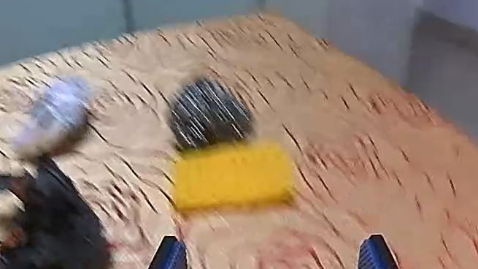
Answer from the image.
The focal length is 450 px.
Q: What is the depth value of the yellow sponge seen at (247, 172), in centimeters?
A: 29.0cm
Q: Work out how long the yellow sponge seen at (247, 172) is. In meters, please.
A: 0.078m
